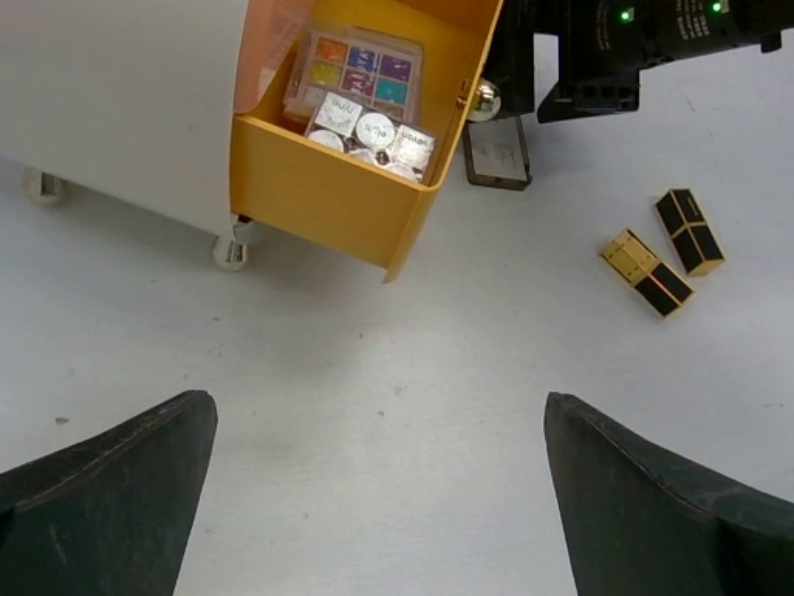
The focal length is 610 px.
[request] Are the gripper fingertips closer than 0.15 meters to the multicolour glitter palette at pixel 373,67?
[reply] no
[request] Is the target, the yellow drawer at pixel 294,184, left or right of where the fingers are? Answer in a sentence.
[reply] In this image, the yellow drawer sits on the gripper's left.
[request] if the hand moves 0.23 meters straight ahead, does it still fall short of the yellow drawer
[reply] no
